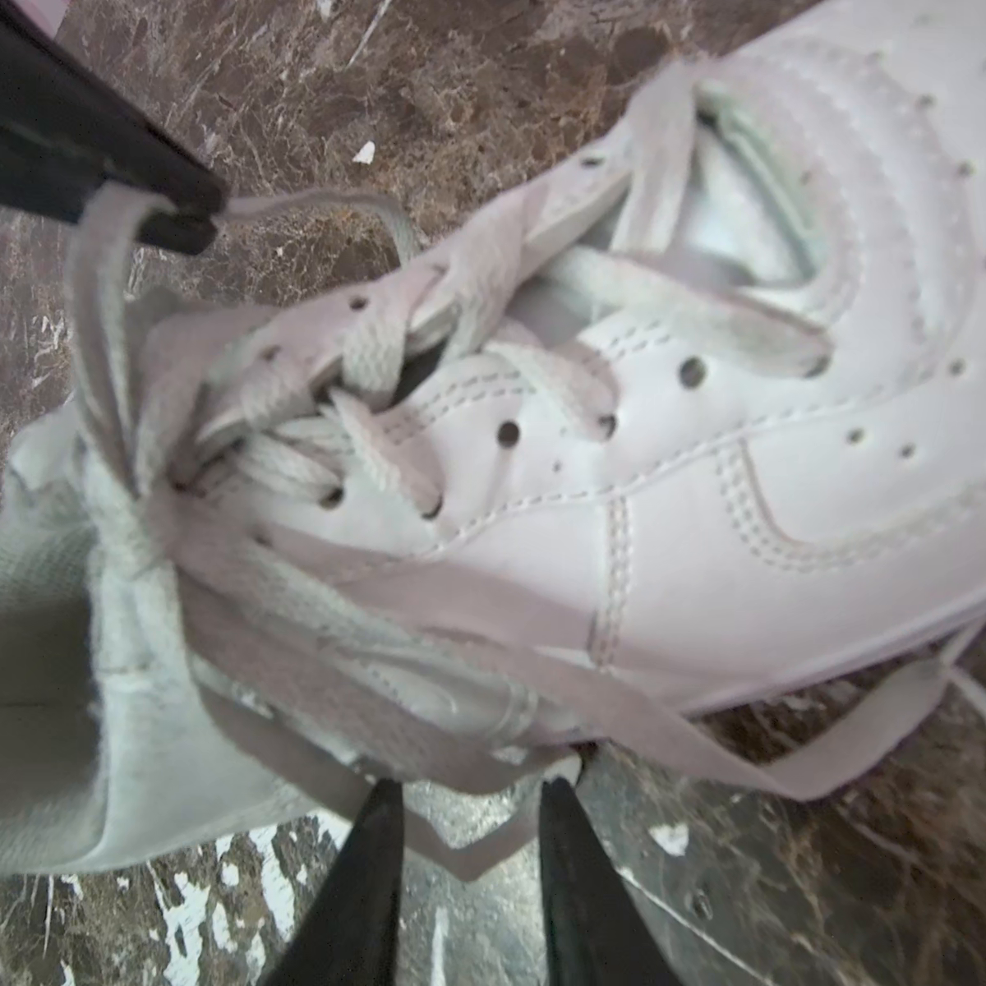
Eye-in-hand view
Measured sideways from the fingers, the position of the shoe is 0.04 meters right.
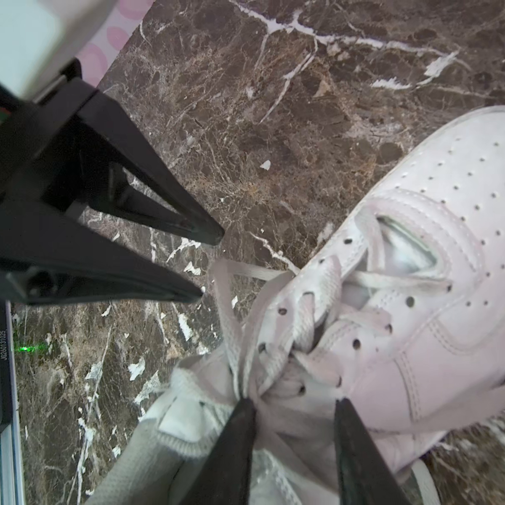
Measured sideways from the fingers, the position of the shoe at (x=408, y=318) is 0.04 meters right.
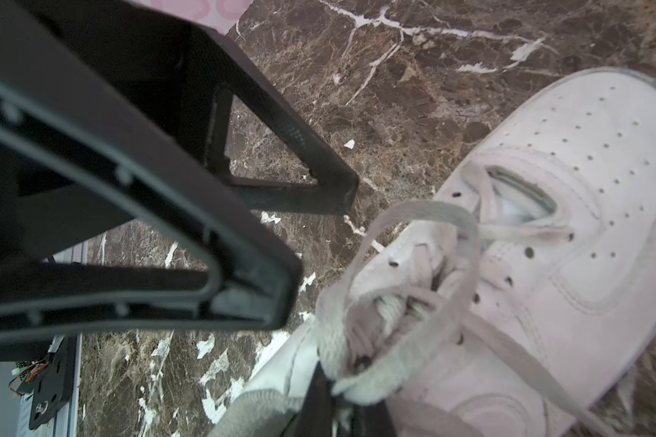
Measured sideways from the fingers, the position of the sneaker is 0.05 meters right.
